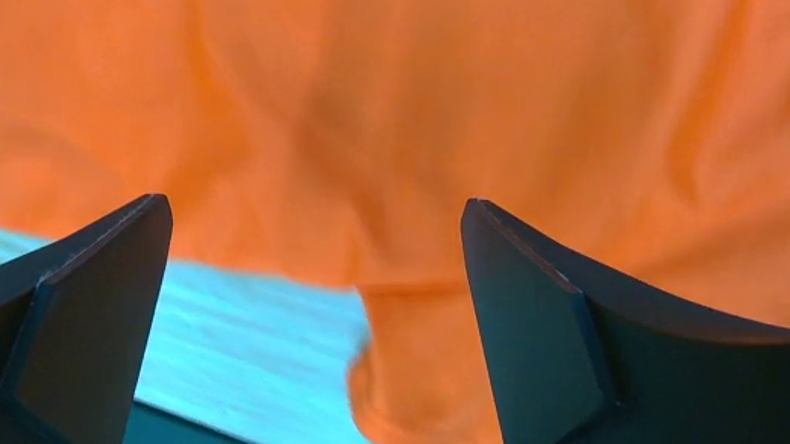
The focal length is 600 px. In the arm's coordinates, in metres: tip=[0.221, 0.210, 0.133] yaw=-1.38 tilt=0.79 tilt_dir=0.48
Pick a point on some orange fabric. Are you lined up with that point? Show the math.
Orange fabric: at (322, 9)
Spot straight below the gripper: (388, 150)
Offset right in the image ≈ -0.031 m
Offset up in the image ≈ 0.062 m
Image right, in the arm's axes = (cos(yaw), sin(yaw)) = (cos(-1.38), sin(-1.38)) = (0.190, -0.982)
Image up, in the arm's axes = (-sin(yaw), cos(yaw)) = (0.982, 0.190)
Move = offset right · image right + offset up · image up = -0.031 · (0.190, -0.982) + 0.062 · (0.982, 0.190) = (0.055, 0.042) m
New position = tip + move = (0.221, 0.210) + (0.055, 0.042) = (0.276, 0.252) m
Length of the move = √(0.055² + 0.042²) = 0.069 m
Lined up (within 0.02 m)? 0.069 ≥ 0.02, so no
